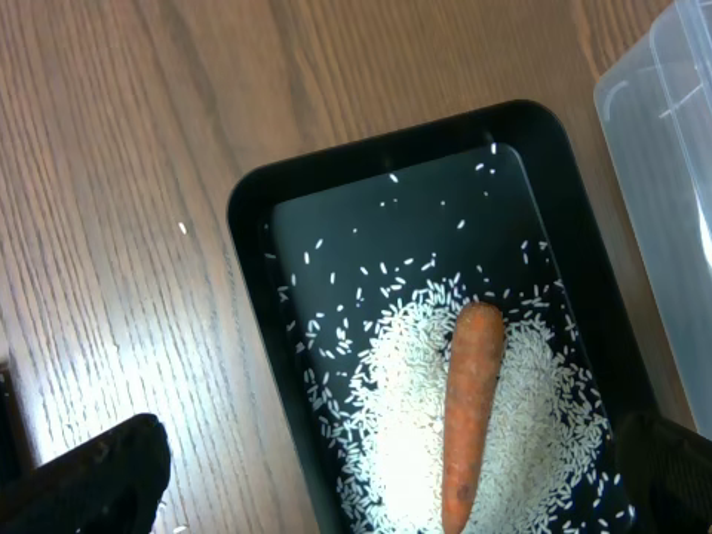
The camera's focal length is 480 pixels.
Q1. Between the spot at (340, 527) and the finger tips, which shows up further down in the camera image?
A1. The spot at (340, 527)

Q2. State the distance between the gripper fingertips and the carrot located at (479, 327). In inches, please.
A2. About 6.8 inches

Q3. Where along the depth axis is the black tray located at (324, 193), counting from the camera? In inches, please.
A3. About 11.1 inches

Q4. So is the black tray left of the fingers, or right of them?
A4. Left

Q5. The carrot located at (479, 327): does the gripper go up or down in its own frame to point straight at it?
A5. Down

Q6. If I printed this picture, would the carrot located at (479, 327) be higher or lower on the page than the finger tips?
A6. Higher

